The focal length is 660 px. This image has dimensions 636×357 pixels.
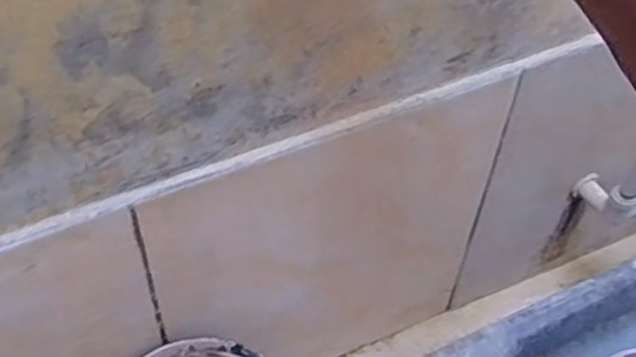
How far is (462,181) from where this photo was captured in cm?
75.1

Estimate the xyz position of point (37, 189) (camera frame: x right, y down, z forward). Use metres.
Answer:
(-0.216, 0.008, 0.485)

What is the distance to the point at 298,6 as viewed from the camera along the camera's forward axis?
509mm

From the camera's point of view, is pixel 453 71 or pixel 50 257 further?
pixel 453 71

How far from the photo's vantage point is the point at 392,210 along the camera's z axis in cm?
71.7

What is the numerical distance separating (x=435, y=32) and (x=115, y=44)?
280mm

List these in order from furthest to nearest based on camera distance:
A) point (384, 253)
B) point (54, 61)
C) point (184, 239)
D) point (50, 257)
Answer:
point (384, 253), point (184, 239), point (50, 257), point (54, 61)

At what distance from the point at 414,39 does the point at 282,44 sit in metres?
0.128

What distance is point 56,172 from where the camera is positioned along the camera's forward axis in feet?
1.598

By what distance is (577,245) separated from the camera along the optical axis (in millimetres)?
974

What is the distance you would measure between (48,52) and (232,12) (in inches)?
5.20

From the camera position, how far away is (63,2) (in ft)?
1.353

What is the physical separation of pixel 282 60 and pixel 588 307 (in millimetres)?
637

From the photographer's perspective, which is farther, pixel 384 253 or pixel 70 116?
pixel 384 253

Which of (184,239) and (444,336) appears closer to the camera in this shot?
(184,239)

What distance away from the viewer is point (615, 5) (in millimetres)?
355

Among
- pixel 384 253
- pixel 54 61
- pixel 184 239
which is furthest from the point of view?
pixel 384 253

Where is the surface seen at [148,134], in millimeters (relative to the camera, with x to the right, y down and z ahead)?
(-133, -34, 507)

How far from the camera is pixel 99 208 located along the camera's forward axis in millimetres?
524

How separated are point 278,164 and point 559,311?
54.4 centimetres

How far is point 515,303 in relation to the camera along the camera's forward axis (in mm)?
958

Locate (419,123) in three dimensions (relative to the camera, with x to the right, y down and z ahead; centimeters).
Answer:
(9.2, -5.0, 64.8)

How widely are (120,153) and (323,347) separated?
43.2 centimetres
